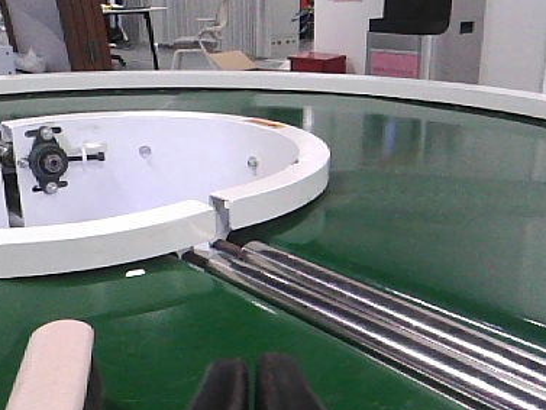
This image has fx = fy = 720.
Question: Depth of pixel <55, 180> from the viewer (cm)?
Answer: 111.7 cm

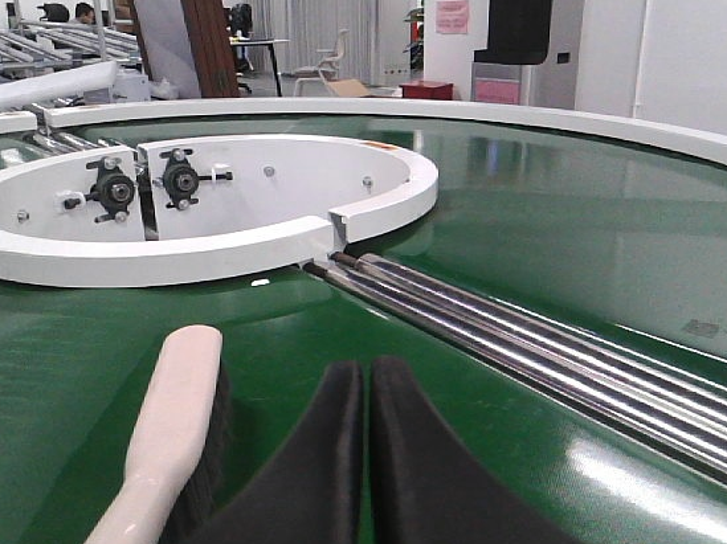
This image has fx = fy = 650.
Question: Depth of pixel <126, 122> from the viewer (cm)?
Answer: 154.5 cm

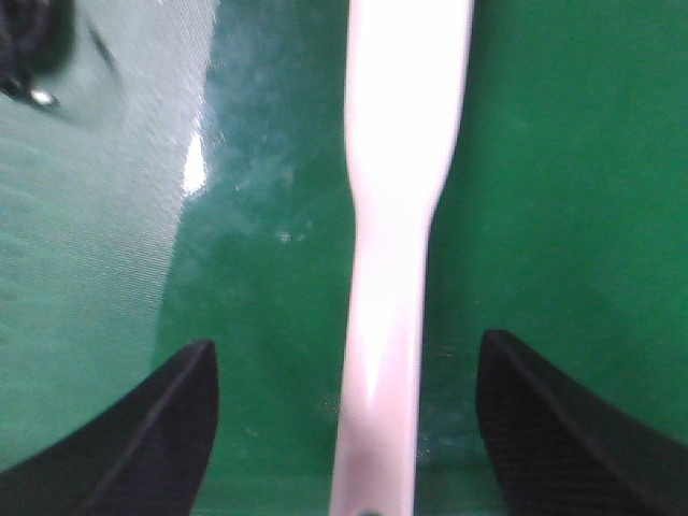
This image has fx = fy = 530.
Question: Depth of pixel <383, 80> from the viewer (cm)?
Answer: 17.6 cm

